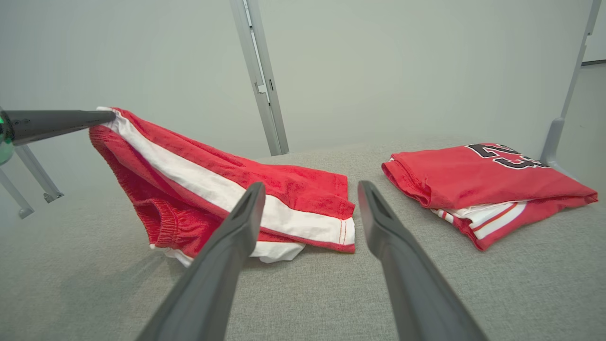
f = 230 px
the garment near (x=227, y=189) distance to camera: 26.2 cm
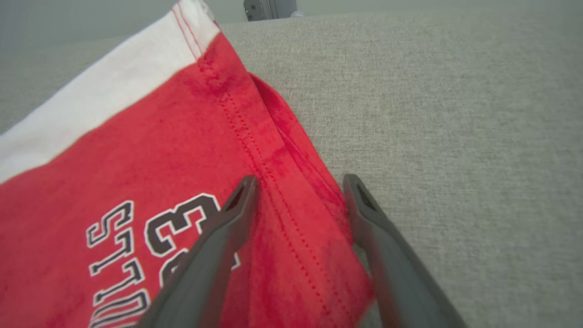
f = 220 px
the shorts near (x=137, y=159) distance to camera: 12.9 cm
